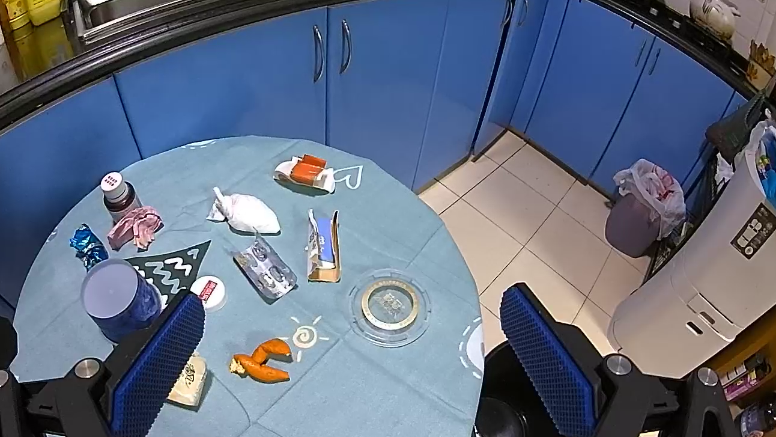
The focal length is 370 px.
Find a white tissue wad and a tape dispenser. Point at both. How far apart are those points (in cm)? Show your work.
White tissue wad: pixel (247, 215), depth ≈ 40.9 cm
Tape dispenser: pixel (307, 173), depth ≈ 45.5 cm
Offset across the image ≈ 8.1 cm
Depth offset = 45.5 - 40.9 = 4.6 cm
Distance = sqrt(offset across the image^2 + depth offset^2) = sqrt(8.1^2 + 4.6^2) = 9.3 cm
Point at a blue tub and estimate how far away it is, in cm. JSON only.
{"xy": [118, 299], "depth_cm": 28.9}
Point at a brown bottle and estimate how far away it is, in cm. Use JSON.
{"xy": [121, 194], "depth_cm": 37.6}
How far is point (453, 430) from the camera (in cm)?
26.9
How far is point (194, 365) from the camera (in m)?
0.274
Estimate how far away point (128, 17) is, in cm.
43.7
